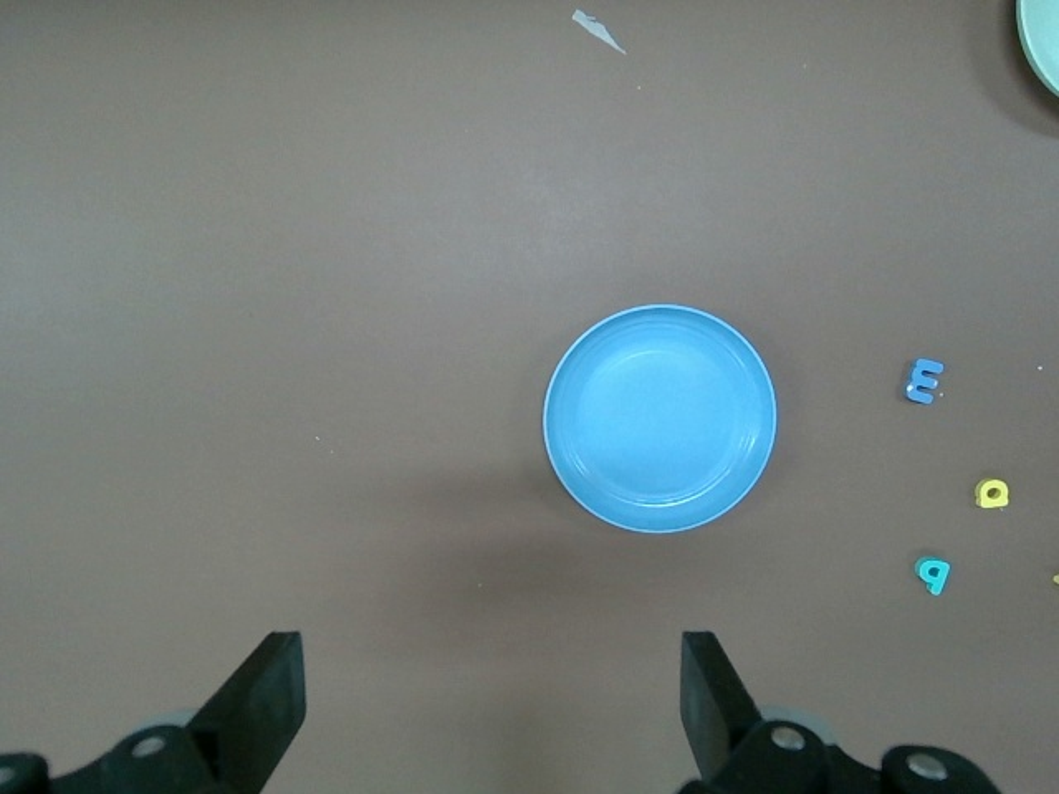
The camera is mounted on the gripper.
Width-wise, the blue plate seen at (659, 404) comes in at 20cm.
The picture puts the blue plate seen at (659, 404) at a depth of 56cm.
